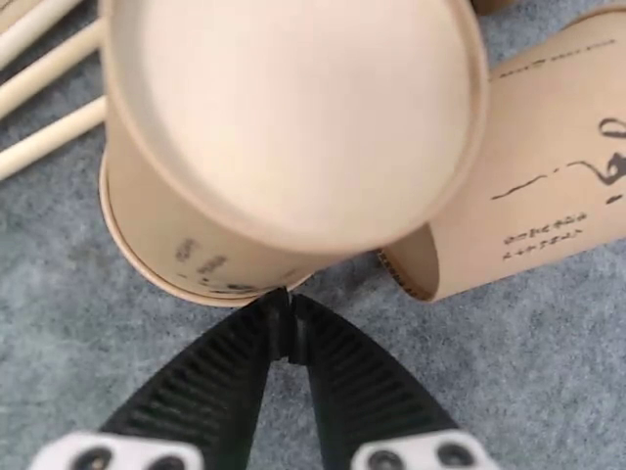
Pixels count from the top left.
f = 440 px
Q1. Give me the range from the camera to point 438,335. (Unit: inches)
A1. 6.4

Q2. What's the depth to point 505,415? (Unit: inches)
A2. 6.7

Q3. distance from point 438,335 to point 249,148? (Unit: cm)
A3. 12.4

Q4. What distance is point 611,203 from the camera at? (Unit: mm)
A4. 113

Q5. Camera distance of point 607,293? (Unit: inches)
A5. 7.6

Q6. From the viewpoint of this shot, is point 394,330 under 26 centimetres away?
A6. yes

